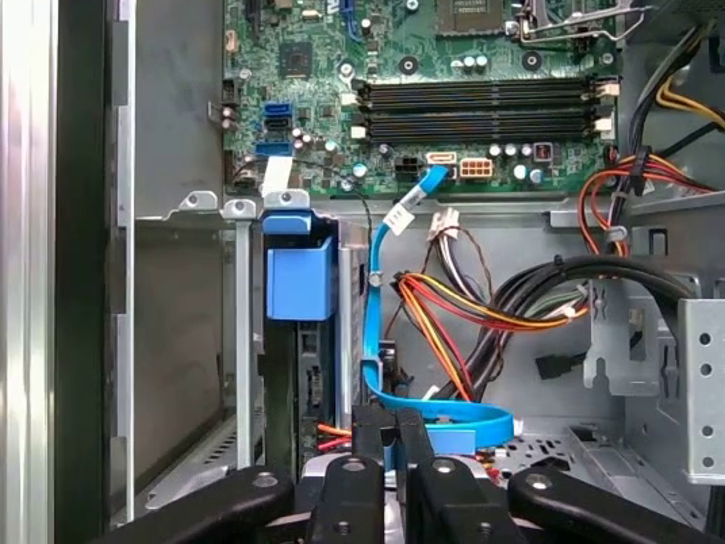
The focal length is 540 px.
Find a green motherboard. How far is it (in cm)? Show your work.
Pixel: (383, 8)
Endpoints: (225, 46), (613, 46)
Apparent size = 613 − 225 = 388 px
Physical size ≈ 24.1 cm
Distance = focal length × physical size / apparent size = 540 × 24.1 / 388 = 33.5 cm
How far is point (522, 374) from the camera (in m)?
0.337
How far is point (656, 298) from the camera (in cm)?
24.4
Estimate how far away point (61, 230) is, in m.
0.191
